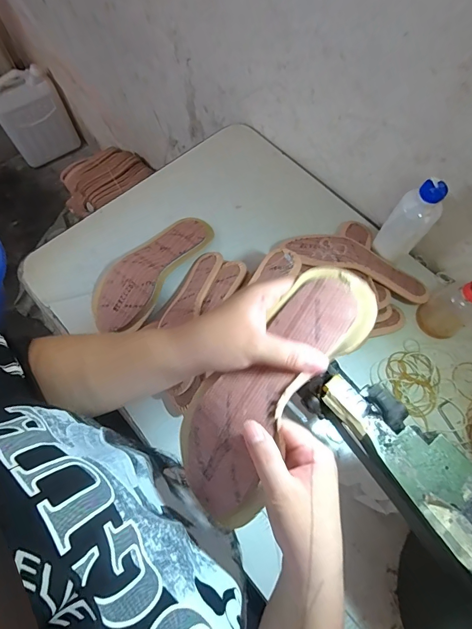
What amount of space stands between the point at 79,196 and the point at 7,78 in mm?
621

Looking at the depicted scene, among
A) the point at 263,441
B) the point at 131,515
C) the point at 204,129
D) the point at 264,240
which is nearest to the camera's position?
the point at 131,515

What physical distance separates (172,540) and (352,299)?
23.2 cm

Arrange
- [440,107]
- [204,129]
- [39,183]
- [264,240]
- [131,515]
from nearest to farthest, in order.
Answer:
[131,515] < [440,107] < [264,240] < [204,129] < [39,183]

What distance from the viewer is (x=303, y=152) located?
0.686m

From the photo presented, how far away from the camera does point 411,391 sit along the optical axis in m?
0.537

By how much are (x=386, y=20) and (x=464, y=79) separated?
11.6 cm

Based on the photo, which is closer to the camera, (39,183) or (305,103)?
(305,103)

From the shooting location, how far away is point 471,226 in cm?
51.9

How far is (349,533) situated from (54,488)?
40.3 centimetres

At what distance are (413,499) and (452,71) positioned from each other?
17.92 inches

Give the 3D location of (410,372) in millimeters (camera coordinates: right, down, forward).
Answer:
(262, 87, 548)

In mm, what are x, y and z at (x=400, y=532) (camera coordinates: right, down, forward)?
(210, 279, 468)

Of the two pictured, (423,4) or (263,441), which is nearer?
(263,441)

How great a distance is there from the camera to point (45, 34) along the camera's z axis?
1220mm

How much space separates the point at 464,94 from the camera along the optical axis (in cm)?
41.9

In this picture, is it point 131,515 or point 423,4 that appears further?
point 423,4

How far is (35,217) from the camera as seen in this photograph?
5.278ft

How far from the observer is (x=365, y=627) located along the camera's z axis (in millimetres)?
441

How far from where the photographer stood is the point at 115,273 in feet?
1.924

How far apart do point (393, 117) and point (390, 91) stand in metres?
0.034

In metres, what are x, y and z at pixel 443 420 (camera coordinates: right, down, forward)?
(0.296, 0.151, 0.523)

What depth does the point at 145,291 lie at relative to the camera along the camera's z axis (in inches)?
22.47
